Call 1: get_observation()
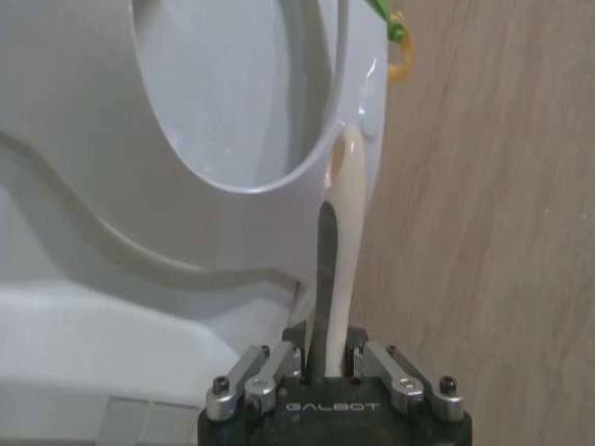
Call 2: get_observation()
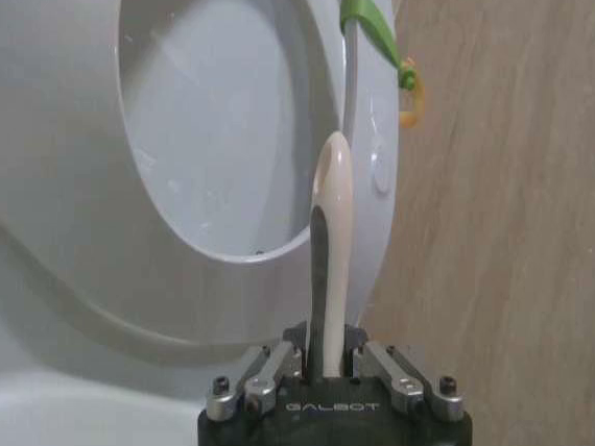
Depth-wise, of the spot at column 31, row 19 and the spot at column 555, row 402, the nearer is the spot at column 31, row 19.
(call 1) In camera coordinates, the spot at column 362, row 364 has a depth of 15.6 cm.
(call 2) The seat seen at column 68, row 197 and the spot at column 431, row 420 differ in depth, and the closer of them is the spot at column 431, row 420.
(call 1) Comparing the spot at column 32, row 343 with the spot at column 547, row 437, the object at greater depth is the spot at column 547, row 437.
